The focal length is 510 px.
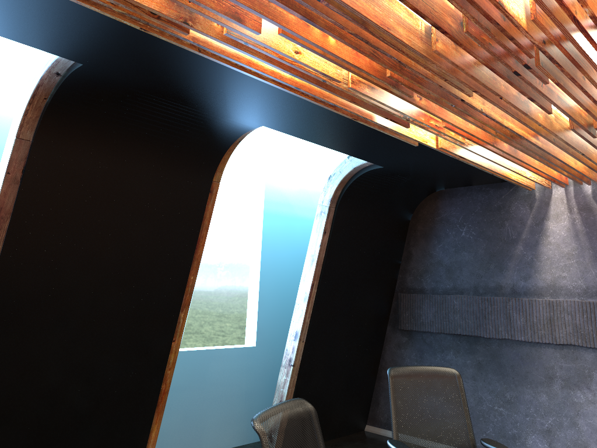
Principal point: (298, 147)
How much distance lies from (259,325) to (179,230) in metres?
2.42

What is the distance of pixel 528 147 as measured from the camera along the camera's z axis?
417 cm

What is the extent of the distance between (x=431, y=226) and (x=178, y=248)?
140 inches

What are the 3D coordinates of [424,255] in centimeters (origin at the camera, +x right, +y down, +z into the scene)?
(164, 140, 663)

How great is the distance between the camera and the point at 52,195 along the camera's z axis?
3659 mm

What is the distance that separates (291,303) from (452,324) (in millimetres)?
2035

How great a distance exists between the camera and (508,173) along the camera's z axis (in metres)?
5.22

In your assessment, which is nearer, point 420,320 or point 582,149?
point 582,149

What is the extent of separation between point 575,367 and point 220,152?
418 centimetres

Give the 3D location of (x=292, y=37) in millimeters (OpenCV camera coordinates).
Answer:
(-30, -543, 2534)

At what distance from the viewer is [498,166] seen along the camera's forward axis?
16.5ft

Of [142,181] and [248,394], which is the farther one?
[248,394]

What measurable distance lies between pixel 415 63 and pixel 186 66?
4.56 ft

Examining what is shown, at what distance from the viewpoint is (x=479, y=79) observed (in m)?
2.92

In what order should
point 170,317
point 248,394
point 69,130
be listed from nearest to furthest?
point 69,130 < point 170,317 < point 248,394

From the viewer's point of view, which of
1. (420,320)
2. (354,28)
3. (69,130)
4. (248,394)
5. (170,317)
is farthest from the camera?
(420,320)

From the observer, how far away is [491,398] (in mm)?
5680

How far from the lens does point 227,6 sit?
2.34 meters

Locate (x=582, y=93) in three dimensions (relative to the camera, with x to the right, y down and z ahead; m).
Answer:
(1.78, -0.34, 3.21)

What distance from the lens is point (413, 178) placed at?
605 cm

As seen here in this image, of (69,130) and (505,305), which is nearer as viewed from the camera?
(69,130)

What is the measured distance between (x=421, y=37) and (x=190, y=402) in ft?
15.3

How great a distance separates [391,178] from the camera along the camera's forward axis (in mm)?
5965
